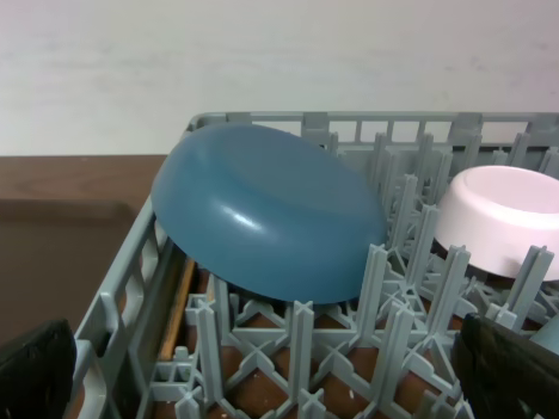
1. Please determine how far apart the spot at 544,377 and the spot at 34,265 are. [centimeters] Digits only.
41.6
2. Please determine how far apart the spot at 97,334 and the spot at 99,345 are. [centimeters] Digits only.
0.7
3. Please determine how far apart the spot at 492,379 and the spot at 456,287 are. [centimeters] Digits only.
20.9
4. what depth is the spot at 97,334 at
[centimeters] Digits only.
19.0
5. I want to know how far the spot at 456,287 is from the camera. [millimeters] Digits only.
271
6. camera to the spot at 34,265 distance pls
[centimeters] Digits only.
36.7
